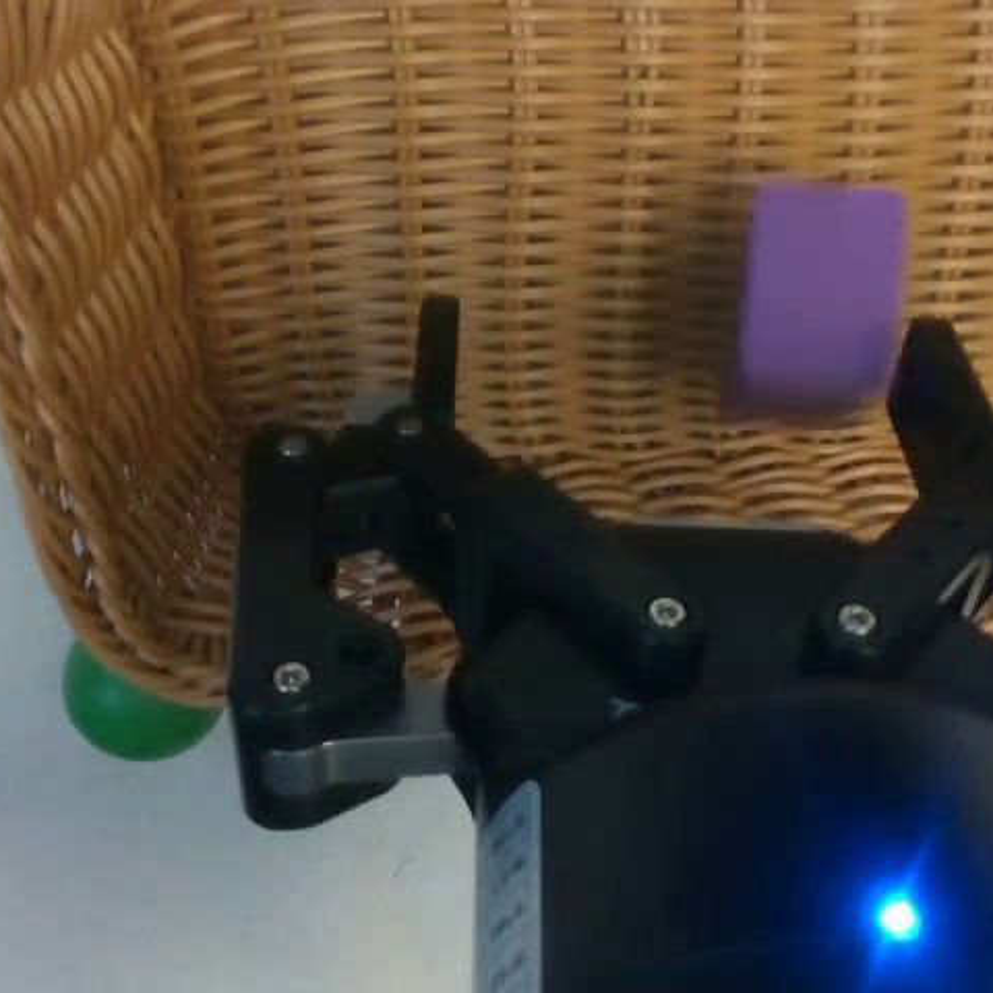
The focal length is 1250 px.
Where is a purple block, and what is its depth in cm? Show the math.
Pixel: (826, 267)
Opposite edges: (746, 289), (901, 304)
Size in pixels = √((901 - 746)² + (304 - 289)²) = 156 px
Real size ≈ 2.6 cm
Distance from the camera = focal length × real size / size in pixels = 1250 × 2.6 / 156 = 20.8 cm
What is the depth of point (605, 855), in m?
0.11
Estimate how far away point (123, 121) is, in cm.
25.1
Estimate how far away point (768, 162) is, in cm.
27.9
